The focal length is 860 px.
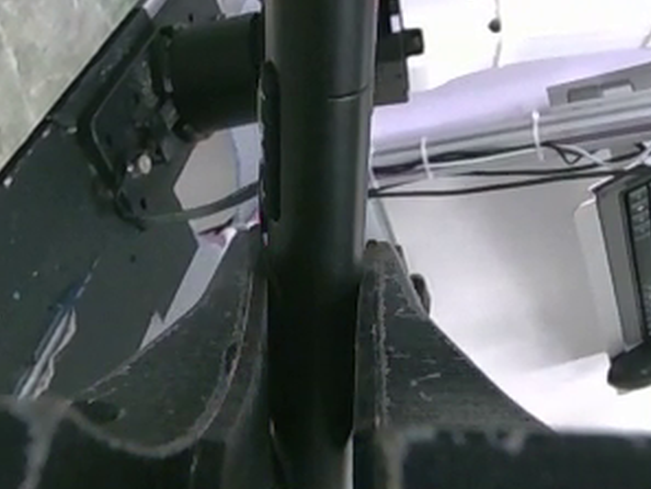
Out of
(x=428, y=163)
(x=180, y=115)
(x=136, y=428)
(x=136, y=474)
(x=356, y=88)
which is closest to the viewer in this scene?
(x=136, y=474)

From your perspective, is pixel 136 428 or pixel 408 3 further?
pixel 408 3

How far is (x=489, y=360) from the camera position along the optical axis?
44.47 inches

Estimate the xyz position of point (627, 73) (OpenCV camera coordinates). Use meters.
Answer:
(0.285, -0.160, 0.782)

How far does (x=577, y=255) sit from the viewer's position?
100.2cm

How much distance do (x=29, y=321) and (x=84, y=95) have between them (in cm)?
12.0

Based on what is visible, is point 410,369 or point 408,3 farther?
point 408,3

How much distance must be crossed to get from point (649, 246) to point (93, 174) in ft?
1.831

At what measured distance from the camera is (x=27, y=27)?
1.277ft

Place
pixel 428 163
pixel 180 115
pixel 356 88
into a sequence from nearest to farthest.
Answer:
pixel 356 88 → pixel 180 115 → pixel 428 163

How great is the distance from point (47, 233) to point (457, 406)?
330mm

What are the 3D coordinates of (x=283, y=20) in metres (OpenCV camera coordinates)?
(-0.005, -0.026, 0.097)

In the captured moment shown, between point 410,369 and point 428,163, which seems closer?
point 410,369

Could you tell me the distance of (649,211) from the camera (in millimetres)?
742

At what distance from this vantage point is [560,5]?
0.413 metres

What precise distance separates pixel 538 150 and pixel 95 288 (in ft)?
1.645

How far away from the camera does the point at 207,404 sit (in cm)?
8.0

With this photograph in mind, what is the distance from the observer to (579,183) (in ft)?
2.821

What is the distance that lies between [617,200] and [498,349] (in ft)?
1.436

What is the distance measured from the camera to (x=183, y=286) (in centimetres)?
48.8

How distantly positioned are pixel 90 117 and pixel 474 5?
0.644 ft

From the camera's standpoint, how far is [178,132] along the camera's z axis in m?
0.486

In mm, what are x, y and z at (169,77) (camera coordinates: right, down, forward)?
(-86, -92, 472)
